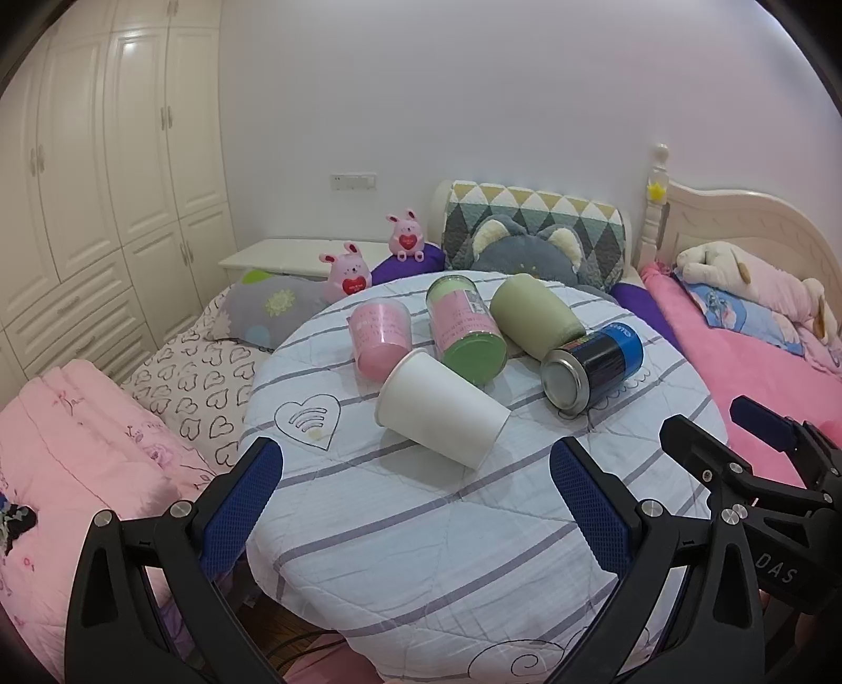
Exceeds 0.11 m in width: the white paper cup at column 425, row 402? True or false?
False.
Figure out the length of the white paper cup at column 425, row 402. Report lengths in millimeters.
87 mm end to end.
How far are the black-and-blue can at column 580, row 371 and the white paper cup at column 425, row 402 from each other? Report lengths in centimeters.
13.9 cm
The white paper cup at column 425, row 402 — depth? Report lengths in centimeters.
The white paper cup at column 425, row 402 sits about 22.5 cm away.
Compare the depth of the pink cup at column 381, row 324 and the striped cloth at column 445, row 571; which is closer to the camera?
The striped cloth is closer to the camera.
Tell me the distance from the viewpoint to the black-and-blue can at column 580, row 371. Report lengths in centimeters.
Roughly 25.3 cm.
